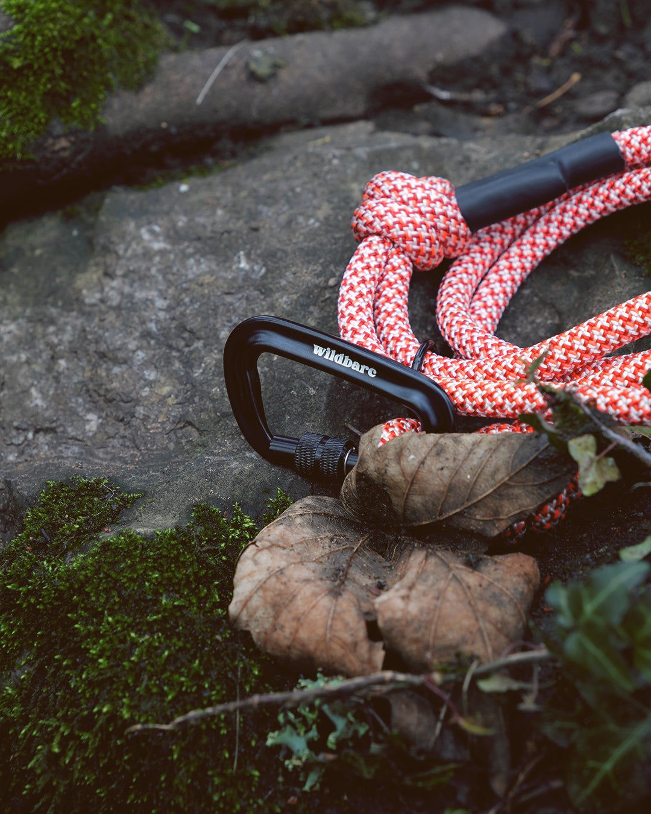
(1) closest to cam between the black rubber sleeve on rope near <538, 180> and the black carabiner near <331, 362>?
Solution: The black carabiner is nearer.
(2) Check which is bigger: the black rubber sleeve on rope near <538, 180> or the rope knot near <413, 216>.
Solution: The black rubber sleeve on rope.
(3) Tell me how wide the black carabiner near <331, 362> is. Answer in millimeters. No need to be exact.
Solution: About 46 millimeters.
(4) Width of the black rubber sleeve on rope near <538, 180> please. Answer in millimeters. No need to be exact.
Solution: Probably around 16 millimeters.
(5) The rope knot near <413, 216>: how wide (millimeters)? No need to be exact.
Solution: 28 millimeters wide.
